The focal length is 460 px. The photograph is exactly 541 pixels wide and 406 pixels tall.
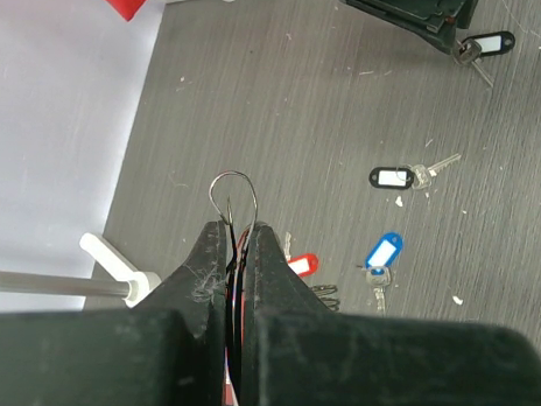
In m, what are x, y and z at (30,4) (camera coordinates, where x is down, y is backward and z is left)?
(-0.298, -0.647, 0.360)

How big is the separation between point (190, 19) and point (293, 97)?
284mm

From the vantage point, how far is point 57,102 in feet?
2.323

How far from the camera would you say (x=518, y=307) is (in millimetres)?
391

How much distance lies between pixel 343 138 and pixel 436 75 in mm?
116

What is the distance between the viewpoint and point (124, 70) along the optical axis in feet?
2.561

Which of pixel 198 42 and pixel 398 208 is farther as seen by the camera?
pixel 198 42

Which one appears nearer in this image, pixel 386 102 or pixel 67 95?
pixel 386 102

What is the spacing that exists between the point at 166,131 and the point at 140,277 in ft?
0.765

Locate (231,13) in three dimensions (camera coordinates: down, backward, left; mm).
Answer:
(-285, -672, 59)

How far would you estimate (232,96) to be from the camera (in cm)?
64.1

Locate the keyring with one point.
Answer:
(232, 176)

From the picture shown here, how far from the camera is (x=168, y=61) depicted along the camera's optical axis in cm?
75.3

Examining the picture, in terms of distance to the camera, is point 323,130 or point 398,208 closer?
point 398,208

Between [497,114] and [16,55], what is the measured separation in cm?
64.3

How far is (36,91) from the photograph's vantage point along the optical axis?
2.232ft

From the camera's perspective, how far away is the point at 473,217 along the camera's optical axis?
1.385 feet

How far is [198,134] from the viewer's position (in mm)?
673
